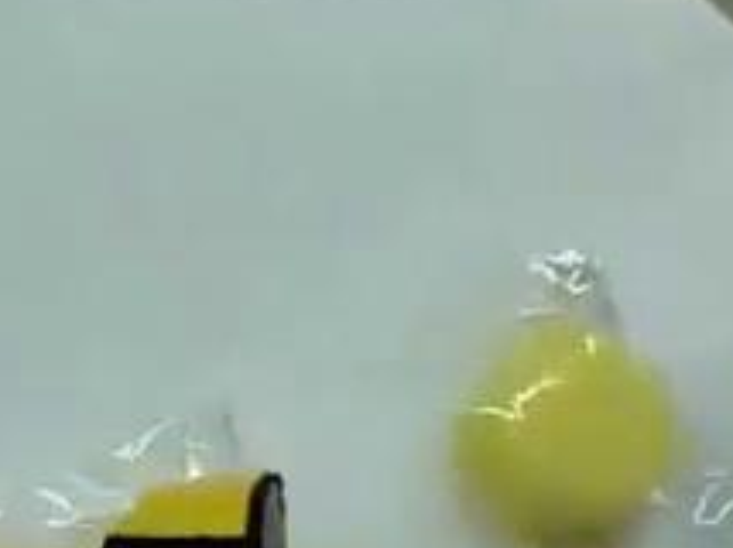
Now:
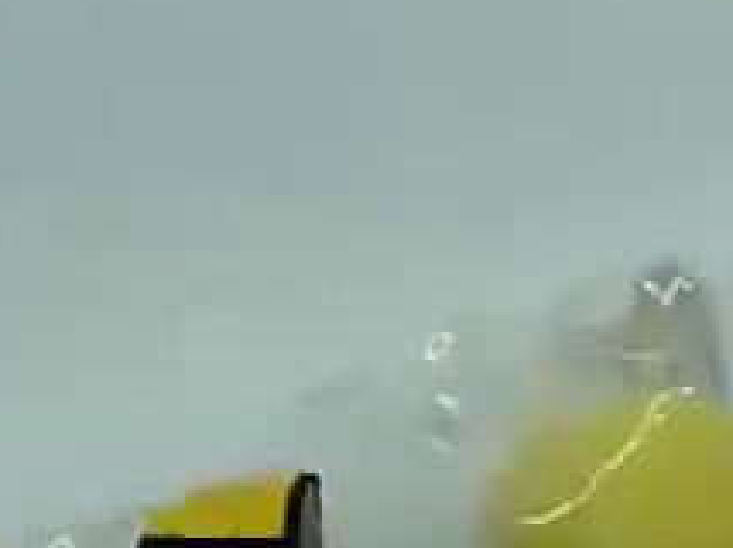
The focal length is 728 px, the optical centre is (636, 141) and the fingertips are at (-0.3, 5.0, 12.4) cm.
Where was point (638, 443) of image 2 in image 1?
[549, 380]
